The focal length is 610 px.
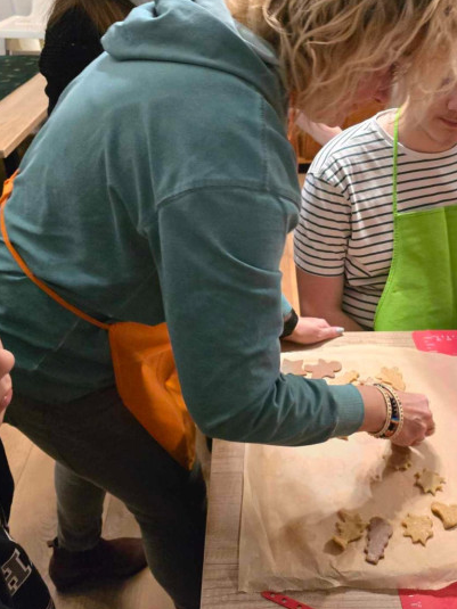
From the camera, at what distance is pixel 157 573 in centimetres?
122

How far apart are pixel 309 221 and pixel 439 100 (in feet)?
1.19

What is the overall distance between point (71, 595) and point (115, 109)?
4.45 ft

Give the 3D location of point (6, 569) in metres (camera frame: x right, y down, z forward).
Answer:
(-0.25, 0.30, 0.73)

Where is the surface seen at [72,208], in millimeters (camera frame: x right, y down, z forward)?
(-209, -129, 831)

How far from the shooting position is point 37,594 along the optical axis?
0.79m

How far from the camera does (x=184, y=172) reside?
0.67m

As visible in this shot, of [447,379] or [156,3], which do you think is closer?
[156,3]

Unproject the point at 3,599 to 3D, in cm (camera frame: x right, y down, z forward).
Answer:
(-24, 32, 70)

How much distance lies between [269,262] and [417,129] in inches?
29.6

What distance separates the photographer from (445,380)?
1.06m

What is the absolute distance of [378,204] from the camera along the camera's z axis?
4.24ft

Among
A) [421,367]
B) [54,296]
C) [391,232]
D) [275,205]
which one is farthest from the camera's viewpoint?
[391,232]

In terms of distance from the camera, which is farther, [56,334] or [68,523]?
[68,523]

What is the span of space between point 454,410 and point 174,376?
48 cm

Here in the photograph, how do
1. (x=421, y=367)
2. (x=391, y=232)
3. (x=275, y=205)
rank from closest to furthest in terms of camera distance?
(x=275, y=205) < (x=421, y=367) < (x=391, y=232)

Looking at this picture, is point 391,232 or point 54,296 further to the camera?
point 391,232

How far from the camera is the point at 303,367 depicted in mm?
1089

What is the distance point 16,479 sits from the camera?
195cm

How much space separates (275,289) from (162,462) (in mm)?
487

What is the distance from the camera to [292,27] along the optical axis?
2.33ft

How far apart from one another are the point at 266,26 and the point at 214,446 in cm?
62

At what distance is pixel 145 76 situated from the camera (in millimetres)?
740
